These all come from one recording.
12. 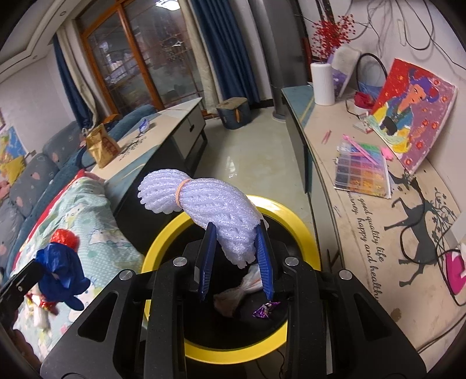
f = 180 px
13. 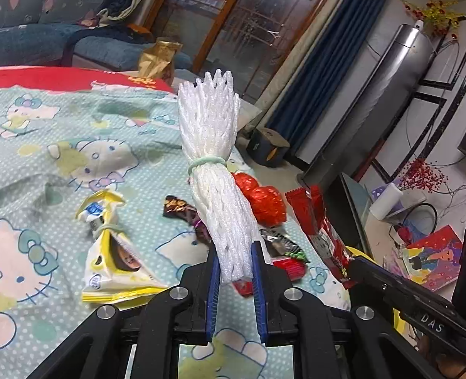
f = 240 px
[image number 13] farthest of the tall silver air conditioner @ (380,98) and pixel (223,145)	tall silver air conditioner @ (380,98)
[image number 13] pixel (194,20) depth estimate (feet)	7.0
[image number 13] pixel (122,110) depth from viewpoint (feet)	1.2
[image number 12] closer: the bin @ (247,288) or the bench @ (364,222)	bench
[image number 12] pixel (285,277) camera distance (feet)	0.2
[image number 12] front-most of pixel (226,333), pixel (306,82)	pixel (226,333)
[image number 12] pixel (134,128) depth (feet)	4.7
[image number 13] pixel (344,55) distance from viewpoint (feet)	5.5
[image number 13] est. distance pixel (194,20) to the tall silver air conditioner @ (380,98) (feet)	6.8
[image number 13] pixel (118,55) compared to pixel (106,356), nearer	pixel (106,356)
